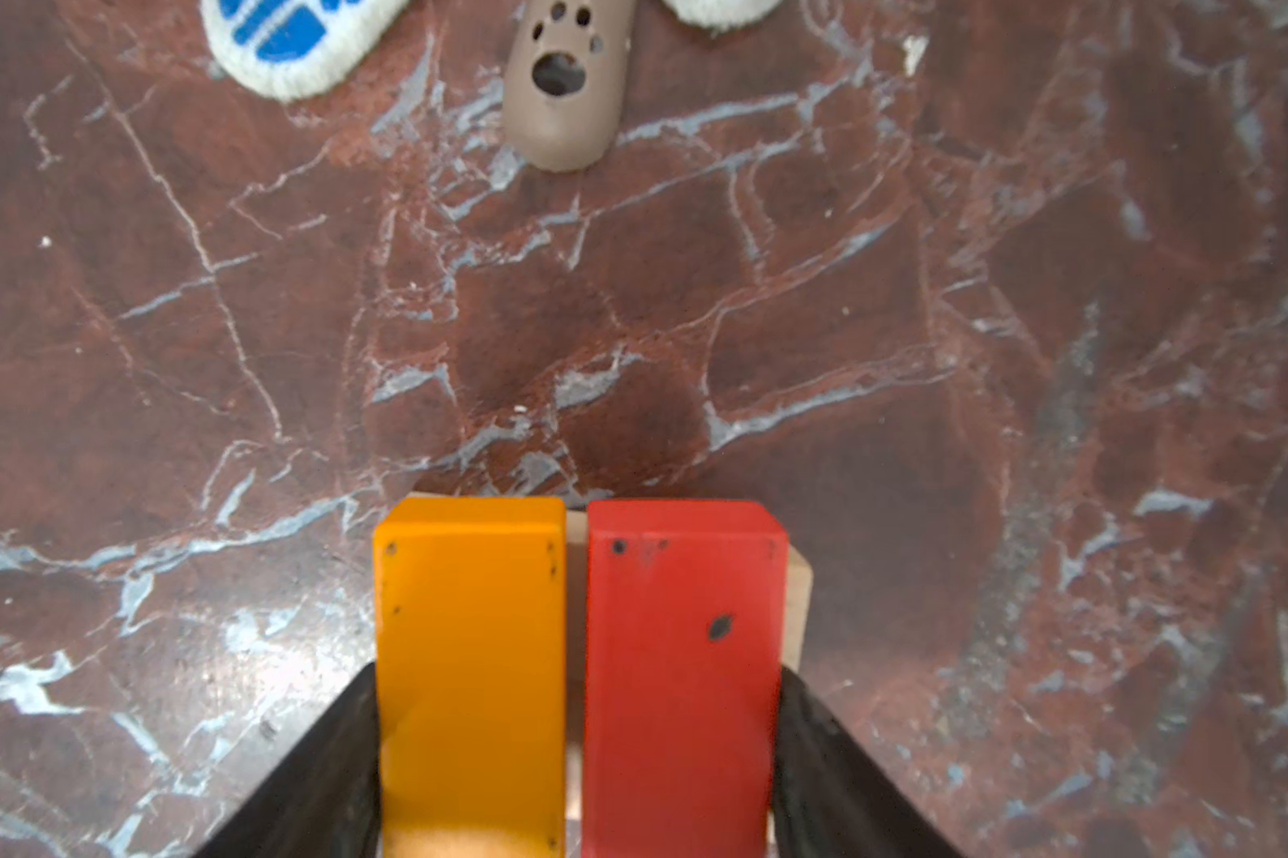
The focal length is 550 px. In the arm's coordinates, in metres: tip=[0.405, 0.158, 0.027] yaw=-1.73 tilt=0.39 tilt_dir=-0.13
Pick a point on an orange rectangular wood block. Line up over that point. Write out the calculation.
Orange rectangular wood block: pixel (472, 644)
Going straight down, the gripper lands at: (563, 689)
Gap right in the picture ~ -0.013 m
Gap up in the picture ~ 0.015 m
Picture right, in the arm's axes = (cos(yaw), sin(yaw)) = (cos(-1.73), sin(-1.73)) = (-0.159, -0.987)
Picture up, in the arm's axes = (-sin(yaw), cos(yaw)) = (0.987, -0.159)
Move = gap right * picture right + gap up * picture up = -0.013 * (-0.159, -0.987) + 0.015 * (0.987, -0.159) = (0.017, 0.010) m
New position = tip + move = (0.405, 0.158) + (0.017, 0.010) = (0.422, 0.168) m
Length of the move = sqrt(0.017**2 + 0.010**2) = 0.01972 m
Lined up before moving (within 0.02 m)? 0.01972 < 0.02, so yes
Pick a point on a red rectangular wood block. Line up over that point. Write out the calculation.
Red rectangular wood block: pixel (682, 644)
Going straight down, the gripper lands at: (563, 689)
Gap right in the picture ~ 0.018 m
Gap up in the picture ~ 0.014 m
Picture right, in the arm's axes = (cos(yaw), sin(yaw)) = (cos(-1.73), sin(-1.73)) = (-0.159, -0.987)
Picture up, in the arm's axes = (-sin(yaw), cos(yaw)) = (0.987, -0.159)
Move = gap right * picture right + gap up * picture up = 0.018 * (-0.159, -0.987) + 0.014 * (0.987, -0.159) = (0.011, -0.020) m
New position = tip + move = (0.405, 0.158) + (0.011, -0.020) = (0.416, 0.138) m
Length of the move = sqrt(0.011**2 + (-0.020)**2) = 0.023 m
Lined up before moving (within 0.02 m)? 0.023 >= 0.02, so no
